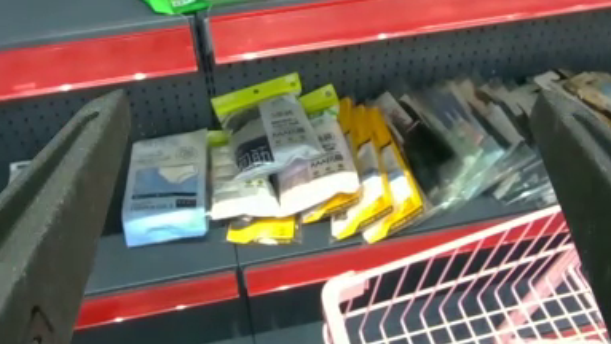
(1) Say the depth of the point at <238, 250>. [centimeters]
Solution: 79.3 centimeters
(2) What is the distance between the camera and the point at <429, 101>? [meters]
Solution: 0.984 meters
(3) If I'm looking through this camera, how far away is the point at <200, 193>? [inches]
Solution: 31.6 inches
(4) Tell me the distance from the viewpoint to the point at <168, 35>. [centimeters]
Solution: 43.3 centimeters
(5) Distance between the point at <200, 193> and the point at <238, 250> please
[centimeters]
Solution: 10.4 centimeters
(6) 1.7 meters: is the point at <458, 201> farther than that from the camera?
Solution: No
